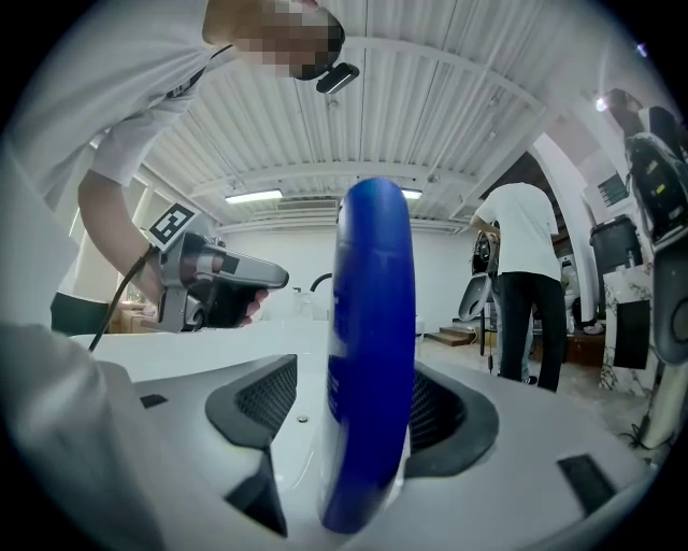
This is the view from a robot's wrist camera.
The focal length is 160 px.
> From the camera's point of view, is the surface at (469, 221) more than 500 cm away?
no
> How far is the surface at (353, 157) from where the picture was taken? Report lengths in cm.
around 216.9 cm
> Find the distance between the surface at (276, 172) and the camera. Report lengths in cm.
around 223.5 cm
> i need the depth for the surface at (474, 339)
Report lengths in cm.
around 223.9 cm
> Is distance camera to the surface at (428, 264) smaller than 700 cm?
yes
